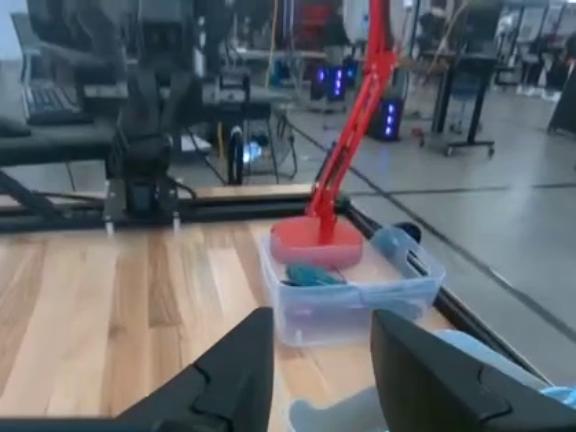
(1) Is 30 centimetres more than the distance from the fingertips to the pale grey plastic bin at [322, 314]?
a. Yes
b. No
Solution: b. No
